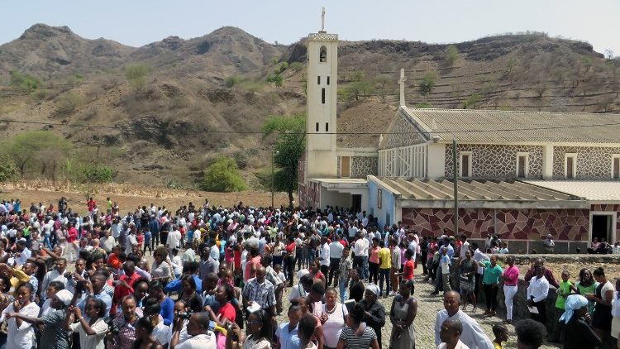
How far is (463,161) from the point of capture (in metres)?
30.8

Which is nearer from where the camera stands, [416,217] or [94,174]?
[416,217]

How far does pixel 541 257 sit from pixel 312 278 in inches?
481

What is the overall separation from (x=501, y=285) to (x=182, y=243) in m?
12.4

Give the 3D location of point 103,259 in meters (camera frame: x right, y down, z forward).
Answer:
(-4.03, 1.66, 12.02)

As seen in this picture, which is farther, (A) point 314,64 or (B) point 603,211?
(A) point 314,64

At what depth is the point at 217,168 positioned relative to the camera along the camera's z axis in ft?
210

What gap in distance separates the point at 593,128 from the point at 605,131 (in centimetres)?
65

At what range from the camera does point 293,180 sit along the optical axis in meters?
53.1

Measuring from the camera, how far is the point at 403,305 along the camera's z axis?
8086 millimetres

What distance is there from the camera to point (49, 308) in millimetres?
8008

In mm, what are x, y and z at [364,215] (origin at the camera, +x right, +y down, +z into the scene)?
(2585, 1954, 29391)

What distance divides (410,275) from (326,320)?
22.9ft

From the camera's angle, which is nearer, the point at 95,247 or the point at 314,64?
the point at 95,247

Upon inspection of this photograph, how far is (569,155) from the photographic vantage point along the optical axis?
104 ft

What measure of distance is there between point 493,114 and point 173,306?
30791 millimetres

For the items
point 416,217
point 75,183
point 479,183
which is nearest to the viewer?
point 416,217

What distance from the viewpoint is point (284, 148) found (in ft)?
177

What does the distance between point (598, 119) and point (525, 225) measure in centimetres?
1510

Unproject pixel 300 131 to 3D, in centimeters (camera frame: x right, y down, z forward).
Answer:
(-88, -404, 5728)

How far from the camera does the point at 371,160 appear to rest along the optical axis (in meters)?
41.9

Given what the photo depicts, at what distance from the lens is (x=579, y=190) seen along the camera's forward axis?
27484 millimetres

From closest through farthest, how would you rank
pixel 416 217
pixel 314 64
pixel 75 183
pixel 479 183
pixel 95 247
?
pixel 95 247, pixel 416 217, pixel 479 183, pixel 314 64, pixel 75 183
